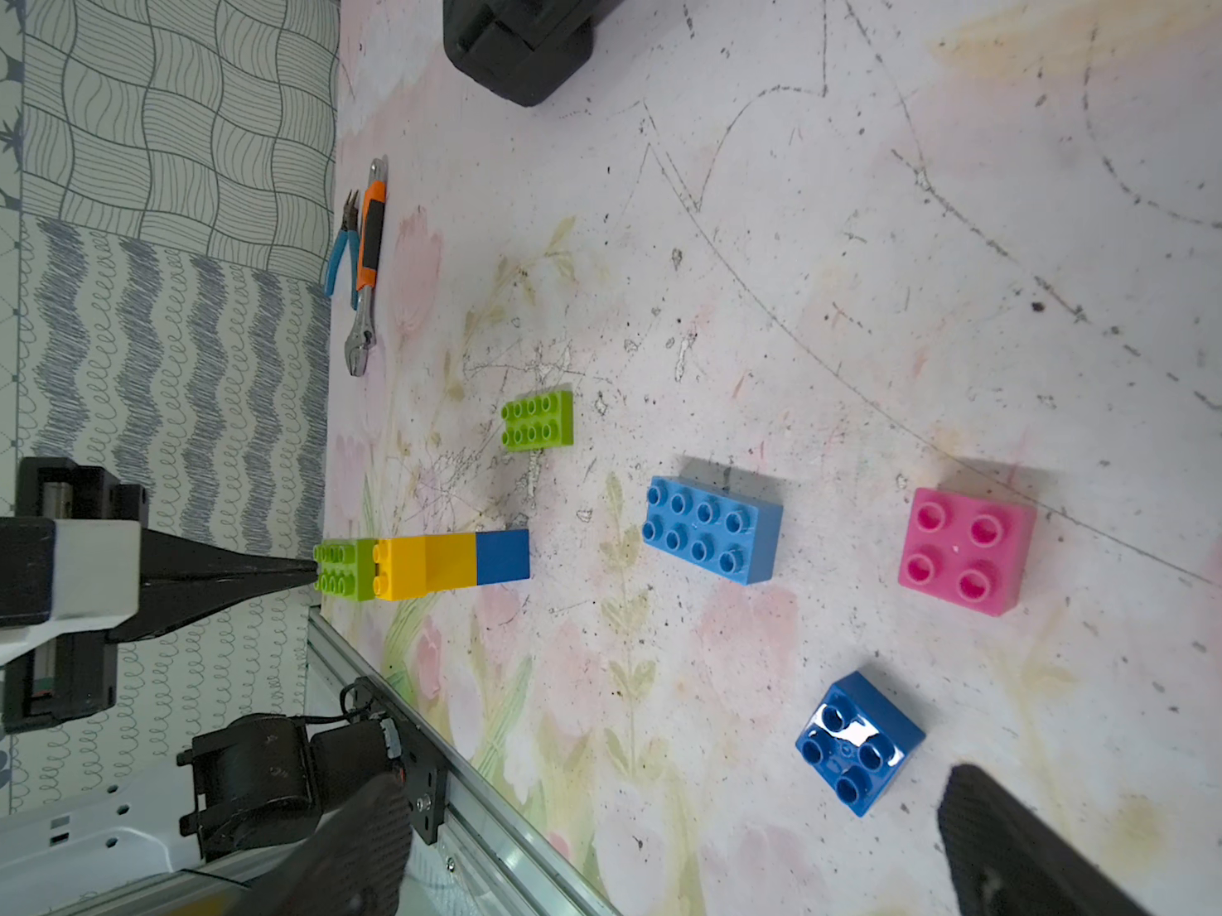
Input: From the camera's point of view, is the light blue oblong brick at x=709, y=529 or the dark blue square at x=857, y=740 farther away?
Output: the light blue oblong brick
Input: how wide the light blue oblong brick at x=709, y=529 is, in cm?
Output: 3.2 centimetres
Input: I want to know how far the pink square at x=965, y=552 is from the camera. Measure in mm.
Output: 175 millimetres
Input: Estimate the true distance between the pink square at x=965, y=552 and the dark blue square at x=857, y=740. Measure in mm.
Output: 74 millimetres
